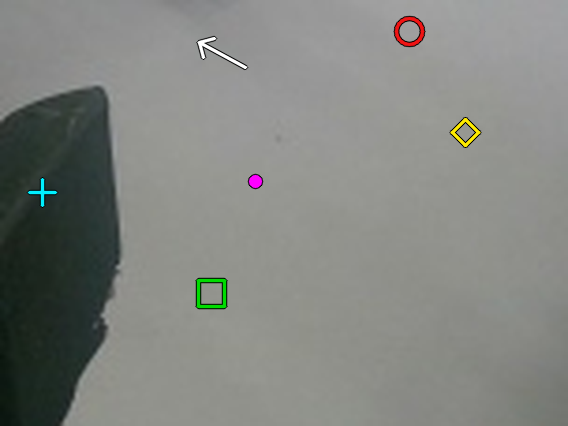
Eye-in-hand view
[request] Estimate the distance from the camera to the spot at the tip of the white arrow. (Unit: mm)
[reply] 276 millimeters, roughly.
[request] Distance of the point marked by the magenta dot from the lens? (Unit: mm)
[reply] I'd estimate 245 millimeters.
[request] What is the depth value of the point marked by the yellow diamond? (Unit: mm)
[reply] 248 millimeters.
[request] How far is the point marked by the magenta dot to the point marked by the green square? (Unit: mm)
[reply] They're about 38 millimeters apart.
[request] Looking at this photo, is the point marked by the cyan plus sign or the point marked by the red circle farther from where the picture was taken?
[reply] The point marked by the red circle sits farther back.
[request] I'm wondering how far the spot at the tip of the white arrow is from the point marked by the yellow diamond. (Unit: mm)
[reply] Just about 95 millimeters.
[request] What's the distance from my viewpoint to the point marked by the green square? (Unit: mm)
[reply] The point marked by the green square sits about 227 millimeters away.
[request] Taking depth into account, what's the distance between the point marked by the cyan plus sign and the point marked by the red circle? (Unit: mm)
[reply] approx 211 millimeters
